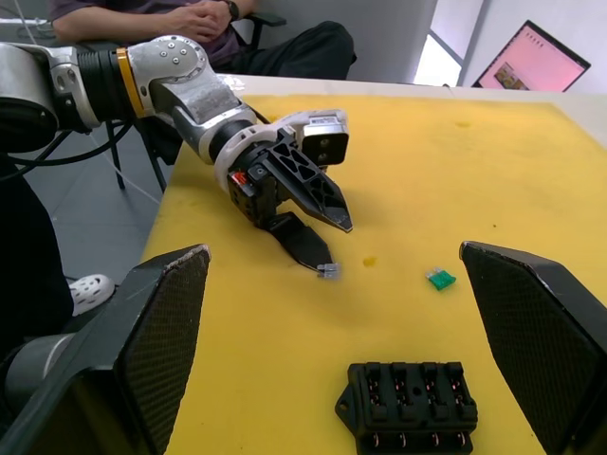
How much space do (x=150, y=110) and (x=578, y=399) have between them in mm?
343

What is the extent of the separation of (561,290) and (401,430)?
156 mm

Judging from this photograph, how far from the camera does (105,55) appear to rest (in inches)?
11.79

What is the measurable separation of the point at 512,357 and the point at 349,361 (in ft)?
0.553

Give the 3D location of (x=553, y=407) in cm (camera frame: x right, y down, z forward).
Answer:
(4.6, 3.3, 6.7)

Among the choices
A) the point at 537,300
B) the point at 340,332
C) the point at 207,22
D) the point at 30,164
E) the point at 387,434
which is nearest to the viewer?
the point at 537,300

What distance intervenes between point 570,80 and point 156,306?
1.121m

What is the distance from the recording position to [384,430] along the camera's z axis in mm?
192

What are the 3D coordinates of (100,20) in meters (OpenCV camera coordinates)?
(-0.497, -0.504, 0.900)

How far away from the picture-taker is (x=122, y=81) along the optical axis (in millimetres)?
303

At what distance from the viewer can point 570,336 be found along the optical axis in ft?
0.205

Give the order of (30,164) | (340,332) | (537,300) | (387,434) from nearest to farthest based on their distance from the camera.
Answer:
(537,300) < (387,434) < (340,332) < (30,164)

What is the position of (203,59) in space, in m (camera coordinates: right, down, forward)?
(-0.084, -0.140, 0.311)

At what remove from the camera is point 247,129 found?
0.287 m

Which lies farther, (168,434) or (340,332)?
(340,332)

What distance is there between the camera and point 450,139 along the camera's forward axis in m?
0.464

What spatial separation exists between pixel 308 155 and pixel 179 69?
127 millimetres

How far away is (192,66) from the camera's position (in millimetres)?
302

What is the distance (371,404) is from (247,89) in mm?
457

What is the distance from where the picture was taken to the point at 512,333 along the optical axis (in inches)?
3.10

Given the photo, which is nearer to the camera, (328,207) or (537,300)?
(537,300)

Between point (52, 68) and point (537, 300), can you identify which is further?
point (52, 68)

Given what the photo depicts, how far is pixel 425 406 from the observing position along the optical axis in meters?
0.197
